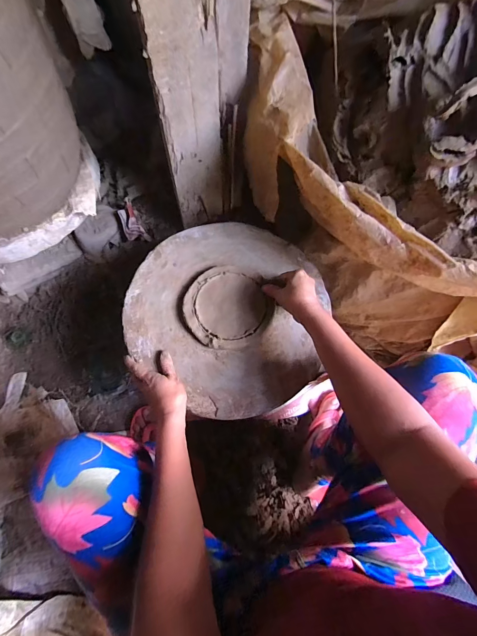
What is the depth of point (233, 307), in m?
0.530
